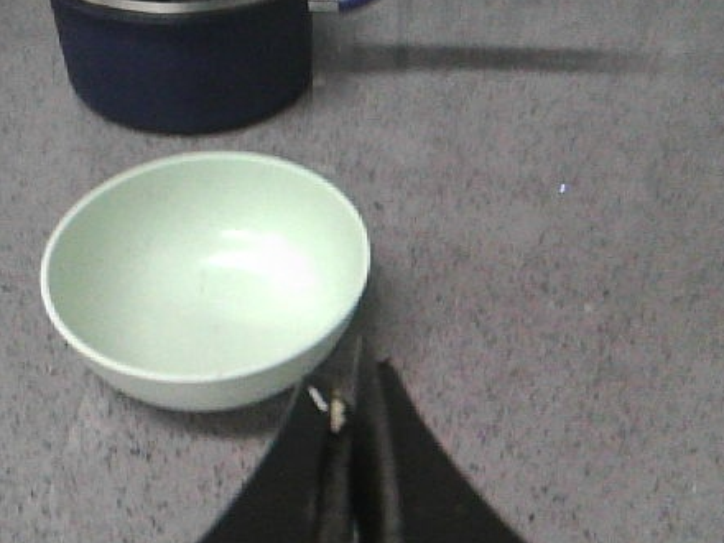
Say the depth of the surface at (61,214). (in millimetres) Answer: Approximately 429mm.
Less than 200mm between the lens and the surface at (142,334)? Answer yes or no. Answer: No.
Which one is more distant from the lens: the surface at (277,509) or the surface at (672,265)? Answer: Looks like the surface at (672,265).
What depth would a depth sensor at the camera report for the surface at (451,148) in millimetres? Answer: Maybe 485mm.
